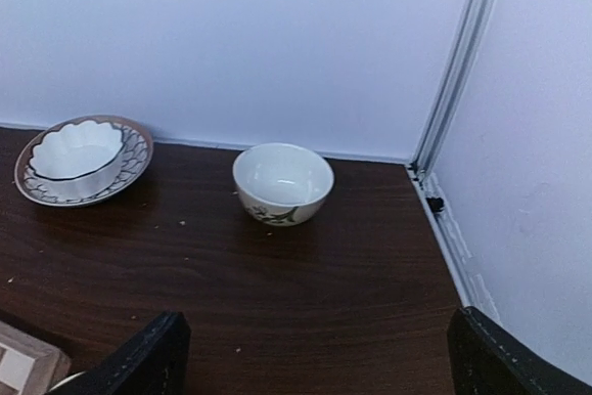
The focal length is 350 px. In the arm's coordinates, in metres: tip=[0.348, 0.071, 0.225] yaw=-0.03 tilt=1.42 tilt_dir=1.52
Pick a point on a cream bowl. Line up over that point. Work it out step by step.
Cream bowl: at (284, 181)
Spot straight below the gripper: below the image
Offset right in the image ≈ -0.017 m
Offset up in the image ≈ 0.305 m
Image right, in the arm's axes = (cos(yaw), sin(yaw)) = (cos(-0.03), sin(-0.03)) = (1.000, -0.030)
Image up, in the arm's axes = (-sin(yaw), cos(yaw)) = (0.030, 1.000)
Move = offset right × image right + offset up × image up = -0.017 × (1.000, -0.030) + 0.305 × (0.030, 1.000) = (-0.008, 0.306) m
New position = tip + move = (0.348, 0.071) + (-0.008, 0.306) = (0.340, 0.377) m
Distance to move = √((-0.008)² + 0.306²) = 0.306 m
Lined up to begin with (within 0.02 m)? 0.306 ≥ 0.02, so no
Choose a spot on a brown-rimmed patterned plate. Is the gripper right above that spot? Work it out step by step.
Brown-rimmed patterned plate: at (139, 144)
Spot straight below the gripper: below the image
Offset right in the image ≈ -0.225 m
Offset up in the image ≈ 0.323 m
Image right, in the arm's axes = (cos(yaw), sin(yaw)) = (cos(-0.03), sin(-0.03)) = (1.000, -0.030)
Image up, in the arm's axes = (-sin(yaw), cos(yaw)) = (0.030, 1.000)
Move = offset right × image right + offset up × image up = -0.225 × (1.000, -0.030) + 0.323 × (0.030, 1.000) = (-0.215, 0.330) m
New position = tip + move = (0.348, 0.071) + (-0.215, 0.330) = (0.133, 0.401) m
Distance to move = √((-0.215)² + 0.330²) = 0.394 m
Lined up (within 0.02 m)? 0.394 ≥ 0.02, so no
